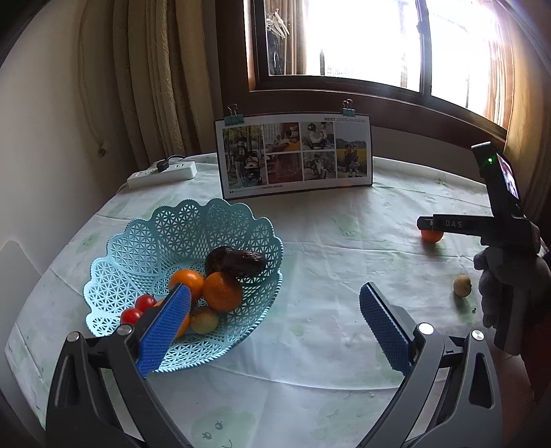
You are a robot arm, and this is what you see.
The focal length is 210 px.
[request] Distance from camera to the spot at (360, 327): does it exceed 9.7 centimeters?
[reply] yes
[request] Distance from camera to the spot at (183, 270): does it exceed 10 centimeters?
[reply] yes
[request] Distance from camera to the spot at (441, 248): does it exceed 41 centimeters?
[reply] no
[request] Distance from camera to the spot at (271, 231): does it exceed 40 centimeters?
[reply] no
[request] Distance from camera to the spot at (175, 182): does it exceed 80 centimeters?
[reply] no
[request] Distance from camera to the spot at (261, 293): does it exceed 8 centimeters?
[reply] yes
